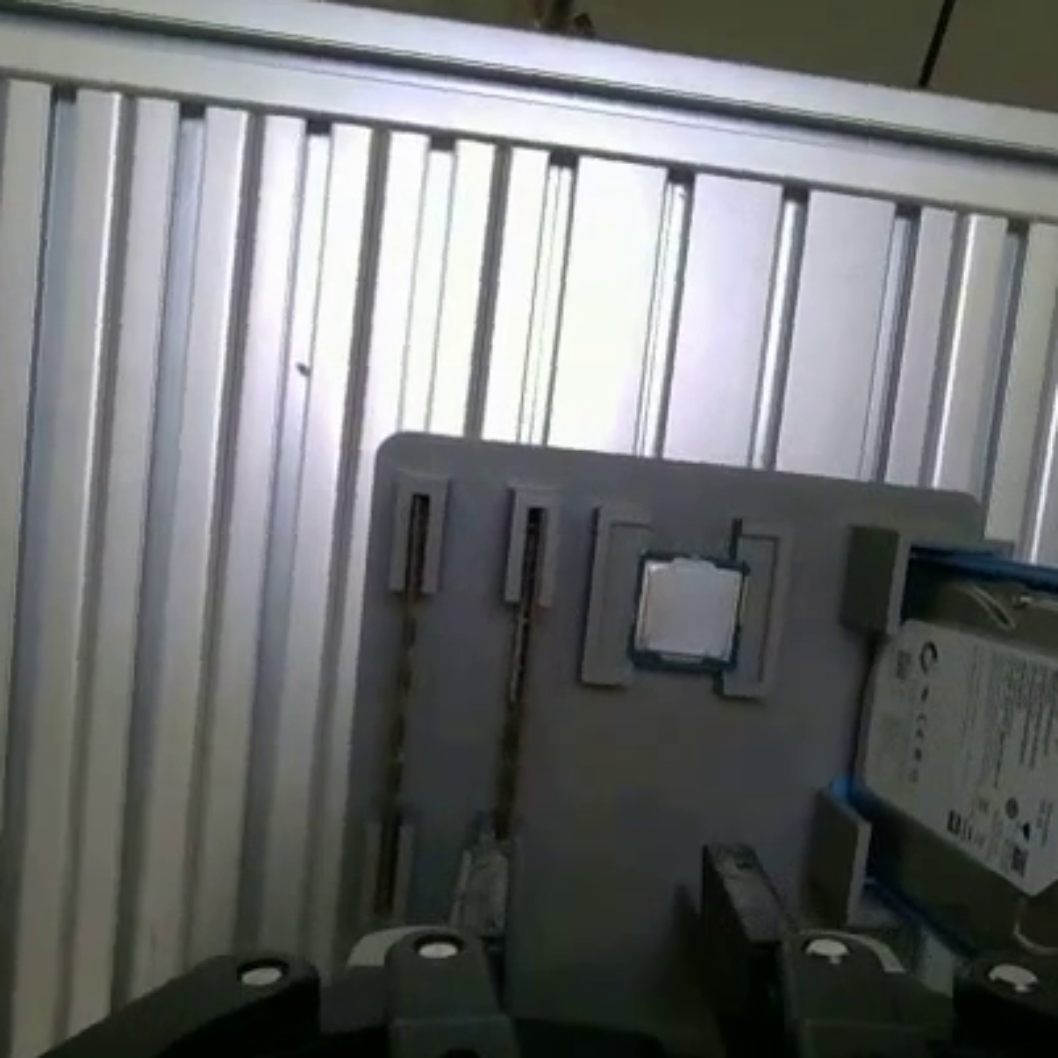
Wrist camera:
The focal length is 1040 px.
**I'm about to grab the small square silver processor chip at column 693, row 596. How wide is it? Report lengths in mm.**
~34 mm

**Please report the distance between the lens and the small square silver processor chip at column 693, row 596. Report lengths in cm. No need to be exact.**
~34 cm

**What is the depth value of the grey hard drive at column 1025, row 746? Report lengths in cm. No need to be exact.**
~26 cm

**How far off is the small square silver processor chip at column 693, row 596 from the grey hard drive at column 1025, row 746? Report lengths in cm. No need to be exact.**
~11 cm

